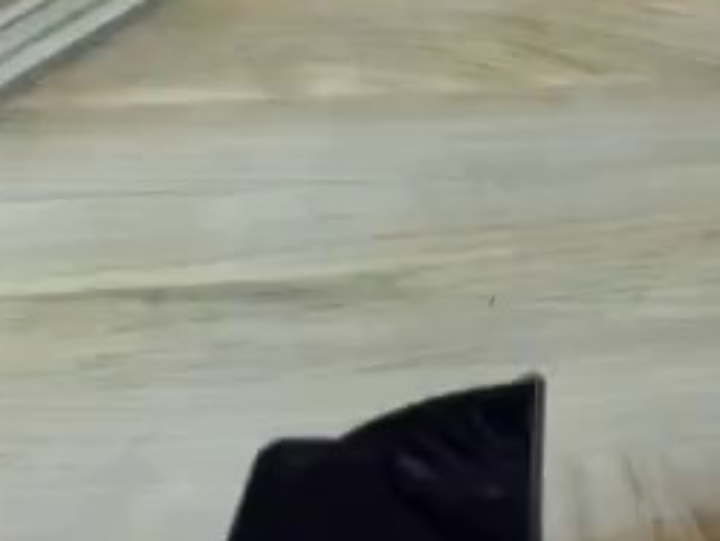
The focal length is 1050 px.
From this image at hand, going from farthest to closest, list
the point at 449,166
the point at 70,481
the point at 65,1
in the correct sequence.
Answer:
the point at 65,1 → the point at 449,166 → the point at 70,481

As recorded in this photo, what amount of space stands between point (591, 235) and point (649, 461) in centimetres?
11.0

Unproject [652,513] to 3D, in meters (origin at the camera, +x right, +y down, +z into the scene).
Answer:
(0.126, 0.106, 0.440)

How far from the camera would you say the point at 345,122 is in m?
0.520

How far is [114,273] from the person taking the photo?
505mm

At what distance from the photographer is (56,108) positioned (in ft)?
1.763

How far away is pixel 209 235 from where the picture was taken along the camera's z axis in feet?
1.662

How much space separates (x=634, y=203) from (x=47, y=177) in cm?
27.5

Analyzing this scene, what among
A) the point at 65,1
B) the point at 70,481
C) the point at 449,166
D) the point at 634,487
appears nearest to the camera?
the point at 634,487

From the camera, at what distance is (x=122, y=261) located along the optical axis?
50.6 centimetres

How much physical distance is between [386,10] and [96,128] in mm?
150

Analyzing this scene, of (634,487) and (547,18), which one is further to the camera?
(547,18)

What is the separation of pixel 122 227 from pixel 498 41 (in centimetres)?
20.0

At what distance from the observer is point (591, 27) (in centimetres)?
52.6

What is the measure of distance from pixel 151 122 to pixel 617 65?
0.745 ft

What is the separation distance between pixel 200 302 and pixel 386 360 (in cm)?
8.8

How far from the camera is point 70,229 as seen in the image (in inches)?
20.27

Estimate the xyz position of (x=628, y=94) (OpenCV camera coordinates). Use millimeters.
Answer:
(133, -88, 511)

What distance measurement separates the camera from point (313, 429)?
46.8 centimetres

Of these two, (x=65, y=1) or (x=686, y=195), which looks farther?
(x=65, y=1)

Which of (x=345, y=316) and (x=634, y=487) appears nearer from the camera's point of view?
(x=634, y=487)

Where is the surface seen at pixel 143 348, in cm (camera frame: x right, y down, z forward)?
(-9.4, 3.5, 49.1)

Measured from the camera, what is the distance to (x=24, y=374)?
49.3 cm
